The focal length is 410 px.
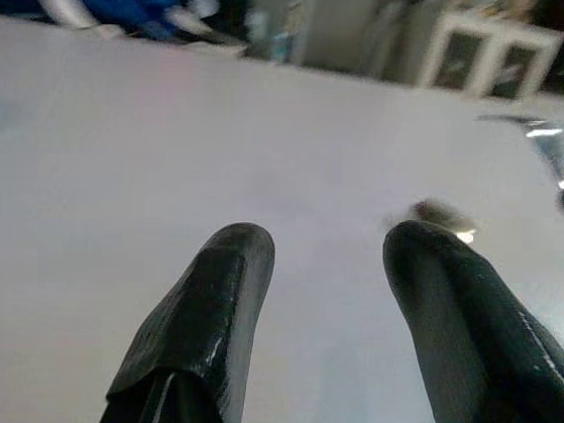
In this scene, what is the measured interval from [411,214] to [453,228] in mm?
30

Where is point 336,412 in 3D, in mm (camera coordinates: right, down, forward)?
(19, 71, 147)

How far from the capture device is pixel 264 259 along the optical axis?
10.0 centimetres

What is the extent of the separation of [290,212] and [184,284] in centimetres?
18.6

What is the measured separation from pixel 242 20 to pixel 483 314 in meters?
0.912

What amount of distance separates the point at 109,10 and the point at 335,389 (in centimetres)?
74.6

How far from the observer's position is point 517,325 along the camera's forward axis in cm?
6.1

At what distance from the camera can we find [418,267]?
0.285 feet

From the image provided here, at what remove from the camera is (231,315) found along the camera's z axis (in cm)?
6.6

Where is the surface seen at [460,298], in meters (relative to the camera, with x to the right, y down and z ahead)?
(0.030, 0.015, 0.068)

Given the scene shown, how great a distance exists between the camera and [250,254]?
83 millimetres

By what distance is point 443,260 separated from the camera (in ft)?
0.255

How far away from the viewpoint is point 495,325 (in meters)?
0.062

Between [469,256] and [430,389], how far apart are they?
2.8 cm

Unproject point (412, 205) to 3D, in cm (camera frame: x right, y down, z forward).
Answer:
(9.3, -0.4, 28.9)

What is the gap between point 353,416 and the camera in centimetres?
14.6

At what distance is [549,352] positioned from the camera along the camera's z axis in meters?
0.059
